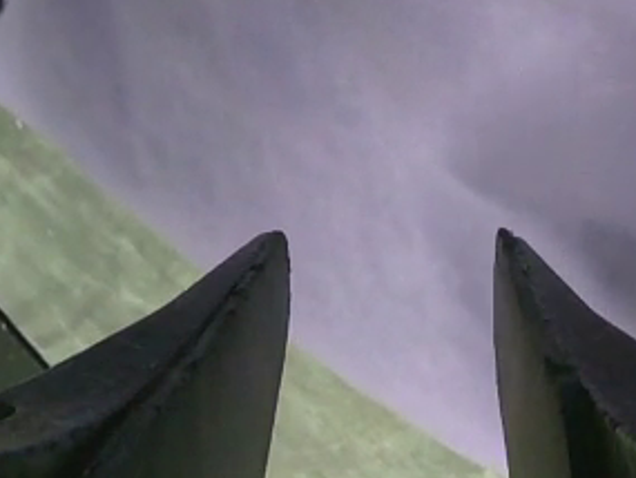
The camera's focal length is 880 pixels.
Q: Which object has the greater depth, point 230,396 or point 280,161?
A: Point 280,161
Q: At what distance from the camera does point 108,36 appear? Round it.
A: ~22 cm
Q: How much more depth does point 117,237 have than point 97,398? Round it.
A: ~22 cm
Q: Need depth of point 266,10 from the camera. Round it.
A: ~19 cm
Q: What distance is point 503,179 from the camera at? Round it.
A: ~17 cm
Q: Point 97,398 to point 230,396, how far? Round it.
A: ~3 cm
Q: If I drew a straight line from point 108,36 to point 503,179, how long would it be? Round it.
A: ~11 cm
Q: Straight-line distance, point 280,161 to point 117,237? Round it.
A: ~11 cm
